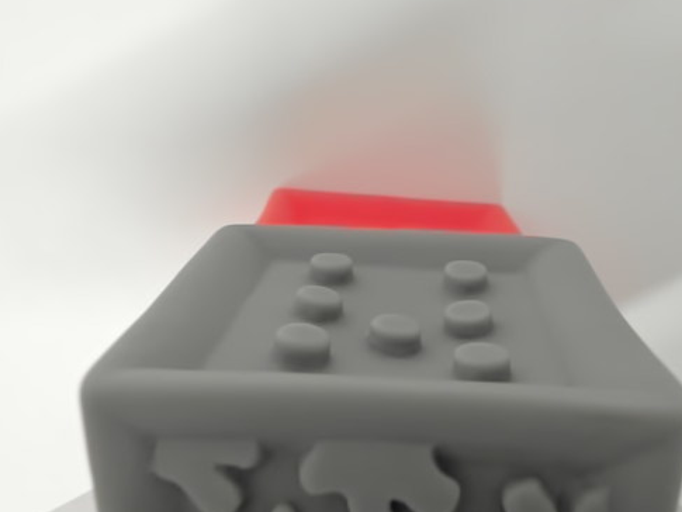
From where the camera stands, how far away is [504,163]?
16.3cm

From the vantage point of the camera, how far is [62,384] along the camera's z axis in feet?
0.619

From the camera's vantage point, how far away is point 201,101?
16.5cm

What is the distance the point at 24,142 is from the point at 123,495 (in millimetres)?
121

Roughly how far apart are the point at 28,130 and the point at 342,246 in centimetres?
10.3

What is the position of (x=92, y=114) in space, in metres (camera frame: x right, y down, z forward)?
(-0.056, -0.032, 0.168)

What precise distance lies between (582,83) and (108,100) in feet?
0.350

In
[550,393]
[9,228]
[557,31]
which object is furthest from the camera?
[9,228]

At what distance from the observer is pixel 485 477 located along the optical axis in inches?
2.73

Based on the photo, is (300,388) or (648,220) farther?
(648,220)

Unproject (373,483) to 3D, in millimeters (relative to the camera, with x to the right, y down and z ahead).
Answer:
(3, 22, 70)

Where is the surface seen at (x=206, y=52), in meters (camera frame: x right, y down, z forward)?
(-0.030, -0.045, 0.162)

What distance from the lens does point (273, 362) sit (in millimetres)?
74

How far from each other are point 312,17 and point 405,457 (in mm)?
115

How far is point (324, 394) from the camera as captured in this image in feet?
0.224

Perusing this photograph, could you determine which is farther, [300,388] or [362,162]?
[362,162]

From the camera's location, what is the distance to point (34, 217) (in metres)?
0.176

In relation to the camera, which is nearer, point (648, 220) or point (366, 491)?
point (366, 491)

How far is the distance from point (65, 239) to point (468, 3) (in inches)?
4.29

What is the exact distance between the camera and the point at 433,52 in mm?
157

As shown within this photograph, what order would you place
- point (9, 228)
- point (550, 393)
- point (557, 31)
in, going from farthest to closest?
point (9, 228) → point (557, 31) → point (550, 393)

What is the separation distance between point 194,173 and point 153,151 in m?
0.010

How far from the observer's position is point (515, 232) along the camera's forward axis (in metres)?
0.155
